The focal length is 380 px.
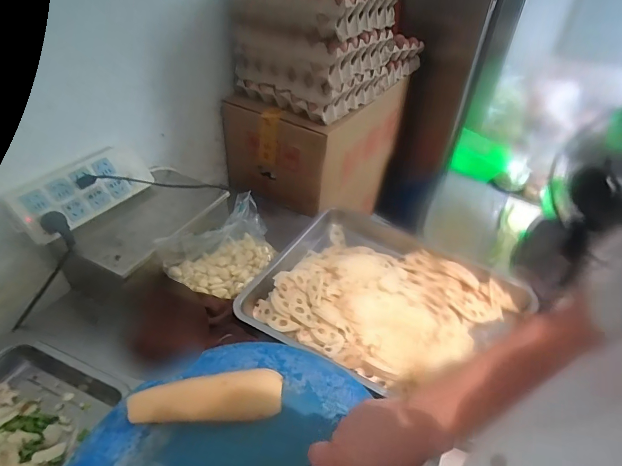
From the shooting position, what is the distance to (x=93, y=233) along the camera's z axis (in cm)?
70.8

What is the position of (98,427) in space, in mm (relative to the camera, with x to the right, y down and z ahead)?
(-274, 253, 508)

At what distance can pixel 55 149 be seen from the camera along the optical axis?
725mm

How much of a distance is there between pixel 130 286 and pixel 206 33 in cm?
60.1

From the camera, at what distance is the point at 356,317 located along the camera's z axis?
2.144ft

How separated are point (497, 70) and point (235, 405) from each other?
2.537 metres

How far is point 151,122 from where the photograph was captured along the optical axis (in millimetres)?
820

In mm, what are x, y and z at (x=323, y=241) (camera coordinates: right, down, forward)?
(32, 21, 914)

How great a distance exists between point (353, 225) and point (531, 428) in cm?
75.5

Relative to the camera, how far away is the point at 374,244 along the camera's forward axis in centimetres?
101.0

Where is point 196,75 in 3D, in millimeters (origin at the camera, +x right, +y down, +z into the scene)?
(-262, -364, 873)

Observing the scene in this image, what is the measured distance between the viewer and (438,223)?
1.332 meters

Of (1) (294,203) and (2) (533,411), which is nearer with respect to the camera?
(2) (533,411)

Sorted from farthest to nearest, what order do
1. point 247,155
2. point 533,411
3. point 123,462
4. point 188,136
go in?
point 247,155, point 188,136, point 123,462, point 533,411

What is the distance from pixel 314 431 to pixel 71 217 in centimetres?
54.2

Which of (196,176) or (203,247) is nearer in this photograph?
(203,247)

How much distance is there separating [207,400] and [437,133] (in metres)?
1.629

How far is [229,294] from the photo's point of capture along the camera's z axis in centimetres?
72.9

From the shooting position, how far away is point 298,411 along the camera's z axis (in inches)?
20.82

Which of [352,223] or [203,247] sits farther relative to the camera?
[352,223]

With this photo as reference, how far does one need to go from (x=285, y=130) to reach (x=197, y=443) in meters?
0.656

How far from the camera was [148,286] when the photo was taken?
683 mm

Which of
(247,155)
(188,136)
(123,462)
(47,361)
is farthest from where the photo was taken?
(247,155)
